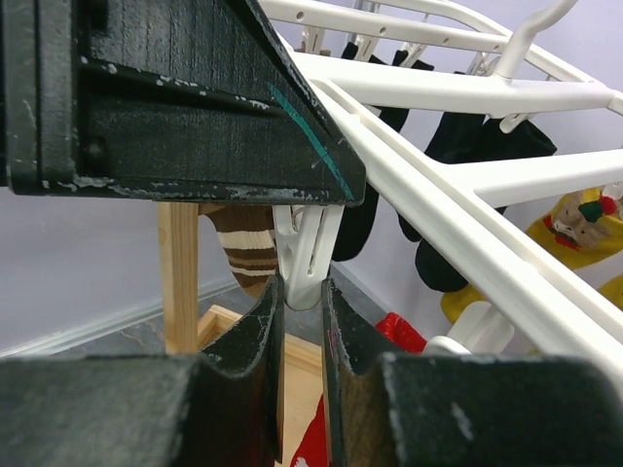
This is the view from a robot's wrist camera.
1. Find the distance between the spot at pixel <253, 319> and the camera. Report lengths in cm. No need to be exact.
10
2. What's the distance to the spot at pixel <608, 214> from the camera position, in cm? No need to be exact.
33
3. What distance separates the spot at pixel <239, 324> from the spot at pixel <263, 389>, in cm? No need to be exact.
4
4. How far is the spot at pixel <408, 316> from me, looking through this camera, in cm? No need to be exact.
73
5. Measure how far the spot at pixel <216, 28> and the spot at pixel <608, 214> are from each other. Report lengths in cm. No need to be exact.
38
